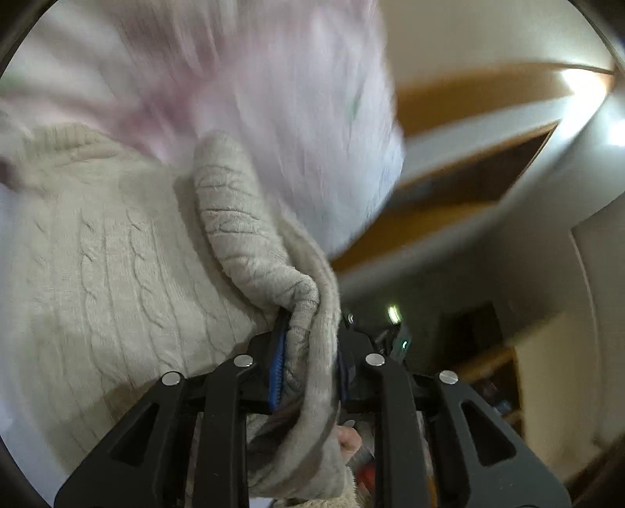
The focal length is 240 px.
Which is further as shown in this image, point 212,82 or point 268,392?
point 212,82

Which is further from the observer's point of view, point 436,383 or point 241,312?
point 241,312

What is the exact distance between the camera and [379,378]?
0.222 feet

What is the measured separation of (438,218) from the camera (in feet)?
4.684

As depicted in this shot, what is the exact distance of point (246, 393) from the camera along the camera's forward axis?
0.219 ft

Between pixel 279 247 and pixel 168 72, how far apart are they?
0.473 ft

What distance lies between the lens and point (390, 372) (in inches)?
2.66

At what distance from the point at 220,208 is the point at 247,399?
0.084 meters

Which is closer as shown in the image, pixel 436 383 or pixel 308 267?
pixel 436 383

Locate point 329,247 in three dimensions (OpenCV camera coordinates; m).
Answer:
(0.030, -0.015, 0.350)

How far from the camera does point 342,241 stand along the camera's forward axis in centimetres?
35.9

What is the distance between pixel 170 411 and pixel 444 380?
8.6 cm

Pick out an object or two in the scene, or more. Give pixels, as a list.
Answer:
- cream cable-knit sweater (117, 274)
- wooden headboard (449, 102)

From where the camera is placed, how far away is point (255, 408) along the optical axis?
6.6 centimetres

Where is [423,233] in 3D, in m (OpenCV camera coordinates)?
(0.736, -0.157, 1.428)

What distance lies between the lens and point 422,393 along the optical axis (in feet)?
0.206

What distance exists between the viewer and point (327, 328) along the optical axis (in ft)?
0.298

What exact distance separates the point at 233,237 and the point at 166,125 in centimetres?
11.8
